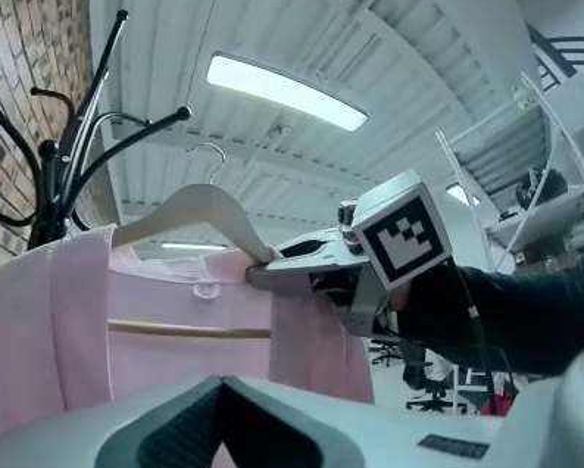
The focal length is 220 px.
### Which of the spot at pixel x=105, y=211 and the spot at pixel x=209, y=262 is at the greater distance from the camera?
the spot at pixel x=105, y=211

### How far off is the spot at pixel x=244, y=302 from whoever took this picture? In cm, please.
about 20.9 centimetres

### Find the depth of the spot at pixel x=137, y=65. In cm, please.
about 123.8 centimetres

